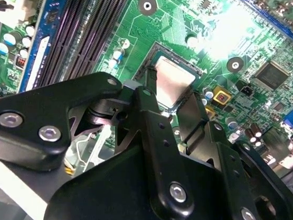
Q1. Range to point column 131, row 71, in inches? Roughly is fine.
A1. 6in

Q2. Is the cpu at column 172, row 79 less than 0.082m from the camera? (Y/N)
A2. N

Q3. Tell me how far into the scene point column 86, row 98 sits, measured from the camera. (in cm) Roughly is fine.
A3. 9cm

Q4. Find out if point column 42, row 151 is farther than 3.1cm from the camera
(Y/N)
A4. Y

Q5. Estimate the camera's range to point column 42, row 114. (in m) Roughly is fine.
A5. 0.07m

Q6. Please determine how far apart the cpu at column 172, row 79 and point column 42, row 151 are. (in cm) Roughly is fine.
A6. 11cm

